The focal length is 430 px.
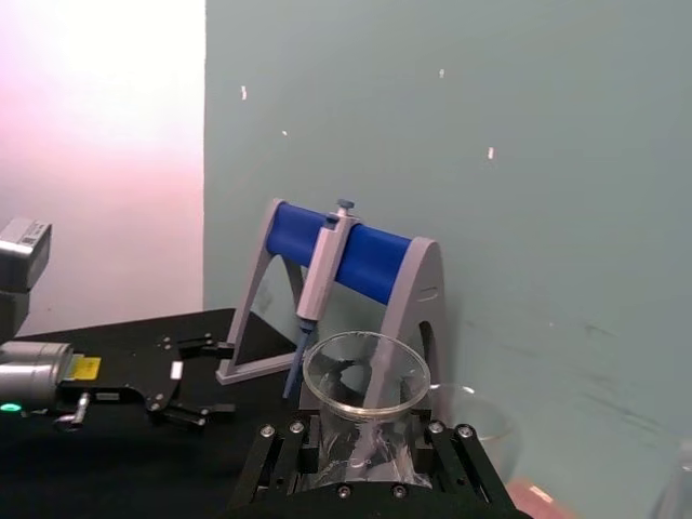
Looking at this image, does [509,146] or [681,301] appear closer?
[681,301]

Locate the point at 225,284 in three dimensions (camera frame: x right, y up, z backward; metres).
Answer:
(-0.288, -0.062, -1.042)

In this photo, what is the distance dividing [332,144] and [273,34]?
28.5 cm

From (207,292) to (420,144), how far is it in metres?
0.818

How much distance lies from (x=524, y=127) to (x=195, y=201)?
890mm

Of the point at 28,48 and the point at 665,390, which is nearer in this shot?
the point at 665,390

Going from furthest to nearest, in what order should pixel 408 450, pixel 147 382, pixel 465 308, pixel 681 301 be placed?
pixel 465 308 > pixel 147 382 > pixel 681 301 > pixel 408 450

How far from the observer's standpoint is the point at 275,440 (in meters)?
0.137

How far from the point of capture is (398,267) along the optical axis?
0.416 meters

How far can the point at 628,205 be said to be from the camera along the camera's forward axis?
0.337m

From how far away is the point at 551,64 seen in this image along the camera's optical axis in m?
0.377

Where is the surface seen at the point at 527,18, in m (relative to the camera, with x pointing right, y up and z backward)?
(0.170, 0.223, -0.391)

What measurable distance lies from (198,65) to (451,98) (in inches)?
30.38

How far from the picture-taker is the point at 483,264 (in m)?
0.450

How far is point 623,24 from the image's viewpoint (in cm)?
33.1

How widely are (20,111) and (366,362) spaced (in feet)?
3.344

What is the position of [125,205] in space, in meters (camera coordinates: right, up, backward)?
(-0.520, 0.129, -1.012)

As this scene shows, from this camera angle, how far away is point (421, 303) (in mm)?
403

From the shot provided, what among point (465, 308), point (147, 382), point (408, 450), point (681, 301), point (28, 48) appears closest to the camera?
point (408, 450)

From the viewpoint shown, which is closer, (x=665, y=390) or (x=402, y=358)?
(x=402, y=358)

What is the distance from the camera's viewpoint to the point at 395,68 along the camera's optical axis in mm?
530

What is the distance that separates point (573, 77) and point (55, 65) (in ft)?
3.180

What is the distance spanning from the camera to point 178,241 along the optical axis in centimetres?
110.3
